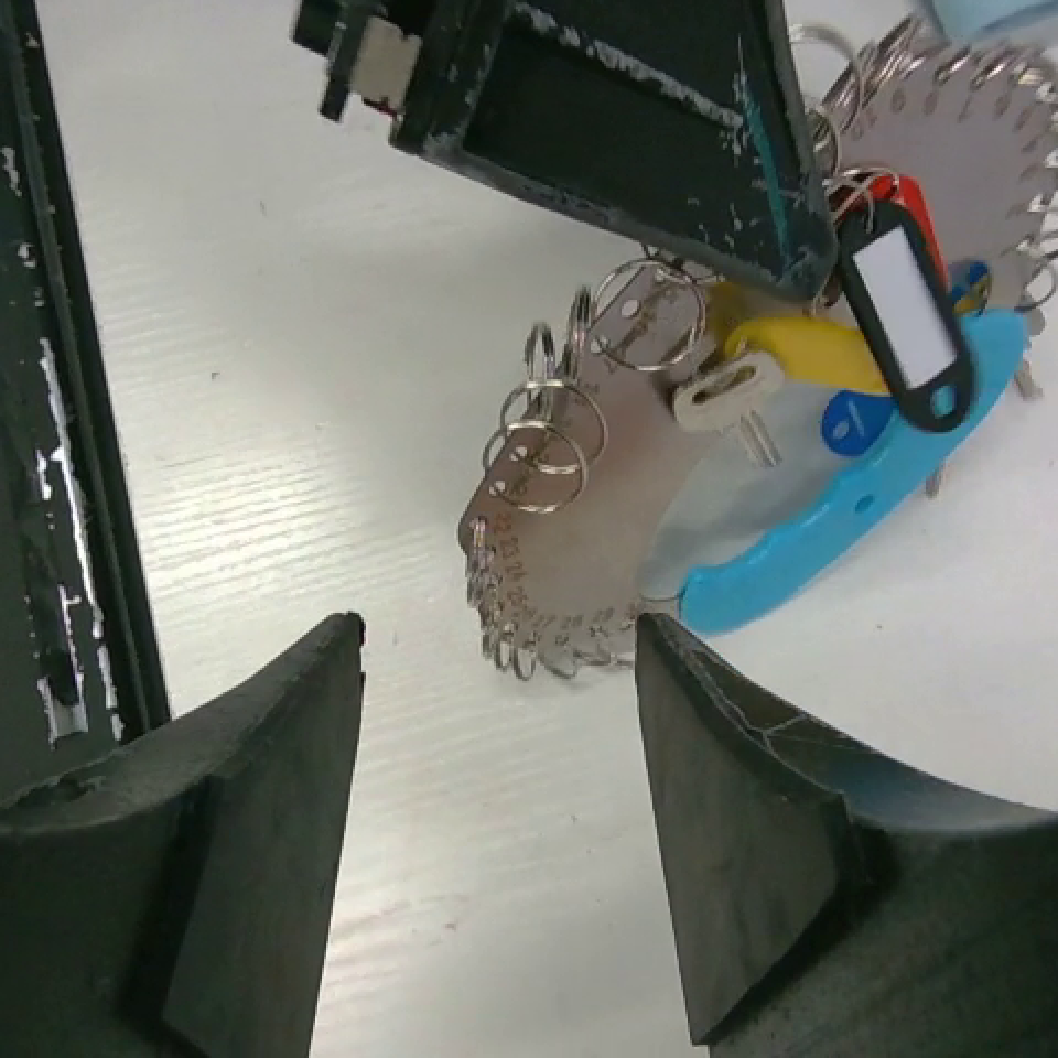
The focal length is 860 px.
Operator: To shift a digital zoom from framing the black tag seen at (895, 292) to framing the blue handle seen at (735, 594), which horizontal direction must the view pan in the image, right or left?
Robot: Left
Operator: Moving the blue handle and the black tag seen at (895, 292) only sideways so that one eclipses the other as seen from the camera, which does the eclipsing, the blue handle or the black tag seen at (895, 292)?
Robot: The black tag
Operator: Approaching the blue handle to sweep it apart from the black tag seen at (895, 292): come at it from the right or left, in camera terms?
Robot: Right
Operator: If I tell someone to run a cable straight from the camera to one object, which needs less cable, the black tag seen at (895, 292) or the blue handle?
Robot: The black tag
